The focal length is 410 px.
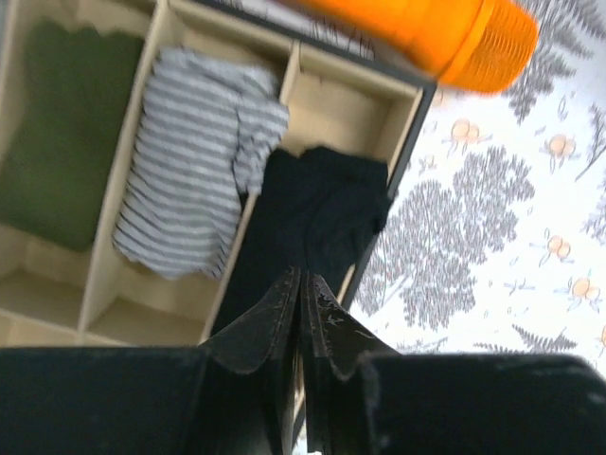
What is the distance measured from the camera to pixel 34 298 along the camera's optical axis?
0.699ft

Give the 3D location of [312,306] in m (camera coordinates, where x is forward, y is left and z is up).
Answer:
(0.103, -0.003, -0.020)

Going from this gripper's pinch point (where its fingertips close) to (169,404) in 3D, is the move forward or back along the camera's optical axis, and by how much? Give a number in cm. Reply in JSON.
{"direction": "back", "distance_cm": 11.7}

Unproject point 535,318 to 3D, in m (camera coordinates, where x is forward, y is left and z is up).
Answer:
(0.262, -0.152, -0.059)

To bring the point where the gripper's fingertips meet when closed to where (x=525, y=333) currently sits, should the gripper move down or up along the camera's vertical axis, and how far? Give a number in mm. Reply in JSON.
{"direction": "down", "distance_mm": 49}

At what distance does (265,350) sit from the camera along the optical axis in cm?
7.8

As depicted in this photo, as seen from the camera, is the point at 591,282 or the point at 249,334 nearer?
the point at 249,334

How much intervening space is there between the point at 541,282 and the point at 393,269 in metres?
0.097

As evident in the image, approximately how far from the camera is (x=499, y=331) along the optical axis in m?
0.263

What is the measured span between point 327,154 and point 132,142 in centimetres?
8.7

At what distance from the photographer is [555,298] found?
26.0 cm

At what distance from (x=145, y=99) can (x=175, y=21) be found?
0.039 m

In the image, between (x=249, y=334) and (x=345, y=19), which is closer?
(x=249, y=334)

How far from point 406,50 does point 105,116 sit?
141mm

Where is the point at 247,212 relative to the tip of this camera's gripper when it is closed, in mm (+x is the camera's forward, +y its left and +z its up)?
(40, 25, 27)

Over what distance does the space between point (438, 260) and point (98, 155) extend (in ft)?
0.638

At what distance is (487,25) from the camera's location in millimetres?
177

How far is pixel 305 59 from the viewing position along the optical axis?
19.0 cm

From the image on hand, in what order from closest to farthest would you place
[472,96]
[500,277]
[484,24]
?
[484,24] → [472,96] → [500,277]

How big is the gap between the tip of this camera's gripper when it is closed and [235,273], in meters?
0.055

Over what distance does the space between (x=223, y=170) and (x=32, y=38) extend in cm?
9.1

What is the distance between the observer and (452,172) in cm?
23.8

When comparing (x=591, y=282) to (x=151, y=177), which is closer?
(x=151, y=177)

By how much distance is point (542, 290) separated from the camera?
0.258m

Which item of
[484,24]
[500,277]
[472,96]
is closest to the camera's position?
[484,24]

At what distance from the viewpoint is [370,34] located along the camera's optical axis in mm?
198

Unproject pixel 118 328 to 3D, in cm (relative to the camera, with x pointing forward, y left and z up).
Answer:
(21.2, 9.6, -5.3)
